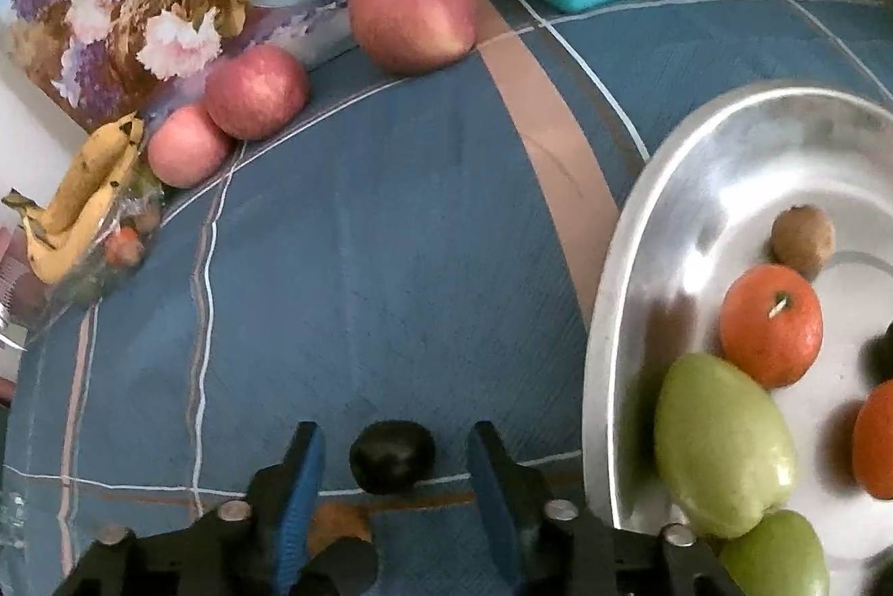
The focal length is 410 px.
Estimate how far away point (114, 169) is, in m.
0.29
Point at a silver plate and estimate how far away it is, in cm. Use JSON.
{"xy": [729, 162], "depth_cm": 9.9}
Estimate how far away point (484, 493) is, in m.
0.09
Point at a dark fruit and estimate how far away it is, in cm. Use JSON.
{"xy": [392, 454], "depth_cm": 12.6}
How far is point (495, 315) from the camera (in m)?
0.14
